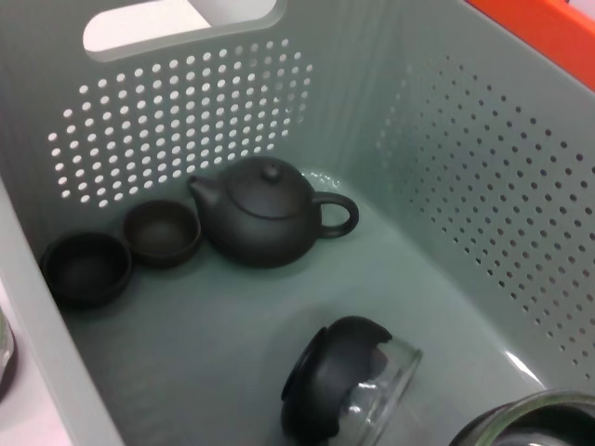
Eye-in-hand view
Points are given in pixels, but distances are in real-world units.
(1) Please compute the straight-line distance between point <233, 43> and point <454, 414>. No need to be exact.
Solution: Straight line: 25 cm.
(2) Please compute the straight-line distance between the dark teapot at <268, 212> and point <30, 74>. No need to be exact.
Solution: Straight line: 15 cm.
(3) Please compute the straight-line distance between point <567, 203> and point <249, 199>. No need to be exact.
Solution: Straight line: 18 cm.
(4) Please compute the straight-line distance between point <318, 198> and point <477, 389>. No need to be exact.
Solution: Straight line: 16 cm.
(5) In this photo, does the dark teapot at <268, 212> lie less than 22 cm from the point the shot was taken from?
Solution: No
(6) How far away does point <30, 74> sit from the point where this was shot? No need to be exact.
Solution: Depth: 25 cm.
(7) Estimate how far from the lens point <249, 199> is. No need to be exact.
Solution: That's 34 cm.
